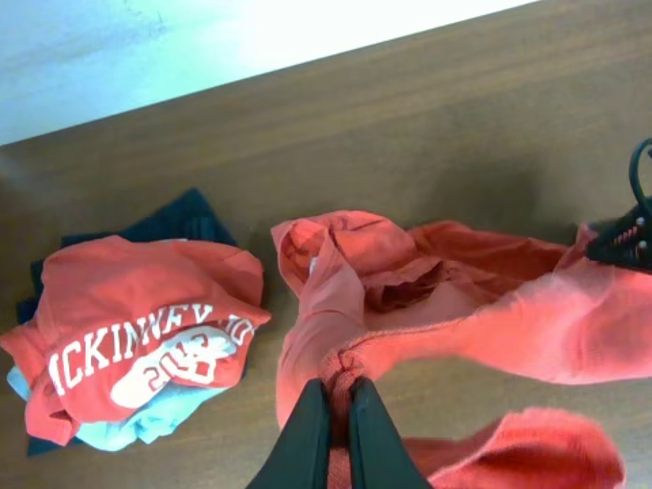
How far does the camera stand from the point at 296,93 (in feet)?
2.235

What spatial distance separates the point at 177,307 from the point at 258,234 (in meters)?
0.162

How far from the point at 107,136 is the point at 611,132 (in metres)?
0.744

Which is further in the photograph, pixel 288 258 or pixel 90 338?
pixel 288 258

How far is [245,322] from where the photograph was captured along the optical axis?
513 mm

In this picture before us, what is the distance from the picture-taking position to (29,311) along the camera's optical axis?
0.602 meters

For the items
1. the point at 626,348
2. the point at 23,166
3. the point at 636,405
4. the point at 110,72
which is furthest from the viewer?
the point at 23,166

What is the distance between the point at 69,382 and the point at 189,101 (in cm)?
46.3

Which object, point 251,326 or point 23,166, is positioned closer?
point 251,326

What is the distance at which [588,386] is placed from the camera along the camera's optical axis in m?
0.454

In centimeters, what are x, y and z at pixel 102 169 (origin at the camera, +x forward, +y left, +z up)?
(70.2, 34.8, 11.8)

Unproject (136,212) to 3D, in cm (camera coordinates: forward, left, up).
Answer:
(65.8, 27.7, 4.7)

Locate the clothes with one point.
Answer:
(616, 319)

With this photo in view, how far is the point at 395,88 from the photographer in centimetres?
64.6

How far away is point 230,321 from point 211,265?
76 millimetres

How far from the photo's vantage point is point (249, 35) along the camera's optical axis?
646mm

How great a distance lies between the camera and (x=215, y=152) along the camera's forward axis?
669mm

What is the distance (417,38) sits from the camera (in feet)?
2.208
